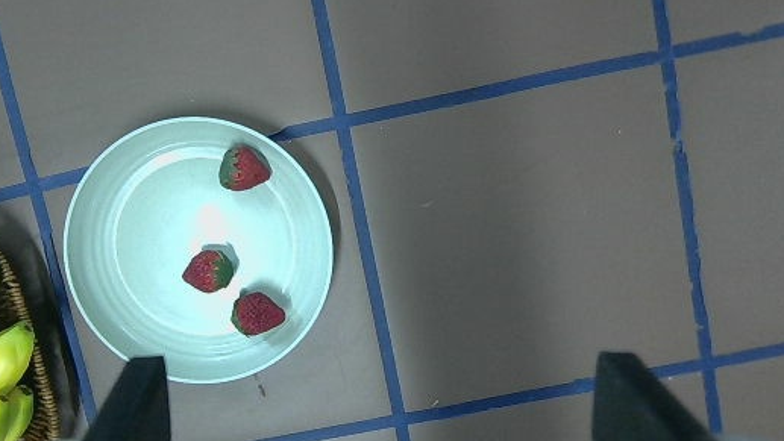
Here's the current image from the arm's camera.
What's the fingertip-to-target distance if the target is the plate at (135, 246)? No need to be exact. 0.41 m
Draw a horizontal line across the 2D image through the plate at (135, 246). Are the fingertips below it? yes
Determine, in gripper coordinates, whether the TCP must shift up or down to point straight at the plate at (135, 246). down
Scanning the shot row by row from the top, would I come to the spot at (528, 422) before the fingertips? no
